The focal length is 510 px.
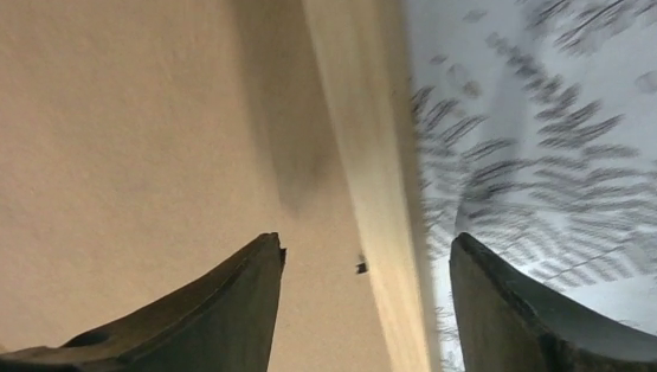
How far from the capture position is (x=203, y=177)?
16.8cm

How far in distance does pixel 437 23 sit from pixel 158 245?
145 millimetres

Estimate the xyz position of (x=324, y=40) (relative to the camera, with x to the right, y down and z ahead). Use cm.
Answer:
(-0.1, -3.3, 11.5)

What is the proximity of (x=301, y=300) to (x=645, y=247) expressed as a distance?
120 millimetres

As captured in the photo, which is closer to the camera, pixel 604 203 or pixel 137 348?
pixel 137 348

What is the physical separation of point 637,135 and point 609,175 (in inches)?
0.53

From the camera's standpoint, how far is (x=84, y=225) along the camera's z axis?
0.22 meters

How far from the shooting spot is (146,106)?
0.506ft

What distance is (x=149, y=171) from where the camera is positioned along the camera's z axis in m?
0.18

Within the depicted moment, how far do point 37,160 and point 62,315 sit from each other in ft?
0.45

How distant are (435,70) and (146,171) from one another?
10.6 centimetres

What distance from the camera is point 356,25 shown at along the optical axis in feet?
0.36

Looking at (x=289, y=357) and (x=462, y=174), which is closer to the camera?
(x=462, y=174)

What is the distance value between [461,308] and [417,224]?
1.16 inches

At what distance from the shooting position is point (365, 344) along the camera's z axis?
0.672 feet

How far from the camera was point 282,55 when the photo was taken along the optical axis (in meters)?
0.12

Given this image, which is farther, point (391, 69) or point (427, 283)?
point (427, 283)

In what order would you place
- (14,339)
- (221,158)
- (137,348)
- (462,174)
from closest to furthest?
1. (137,348)
2. (462,174)
3. (221,158)
4. (14,339)

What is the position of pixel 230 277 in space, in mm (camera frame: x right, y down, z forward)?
(-20, 19, 106)

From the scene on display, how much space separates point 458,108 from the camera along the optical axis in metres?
0.12

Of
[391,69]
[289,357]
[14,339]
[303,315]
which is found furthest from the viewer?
[14,339]

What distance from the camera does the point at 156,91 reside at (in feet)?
0.49

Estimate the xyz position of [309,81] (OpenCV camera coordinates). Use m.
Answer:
(-0.004, -0.026, 0.128)
